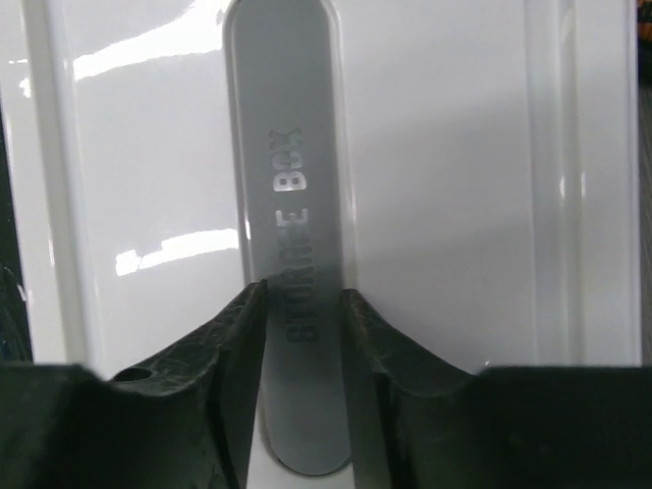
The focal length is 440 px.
Please report the distance between the lens and point (25, 133). Measure in centimetres. Reply in plain English.
=> The picture puts point (25, 133) at a depth of 14.8 centimeters.
Let me know the depth of point (524, 285). Measure in centimetres. Reply in plain English.
=> In camera coordinates, point (524, 285) has a depth of 13.9 centimeters.
How far do you reckon point (21, 332) is from point (524, 285) in centimetres? Reply in plain English.
=> The straight-line distance between point (21, 332) and point (524, 285) is 35.5 centimeters.
How far does the camera sit from point (626, 207) in centimetres? Reply in plain English.
=> Looking through the camera, point (626, 207) is about 13.5 centimeters away.
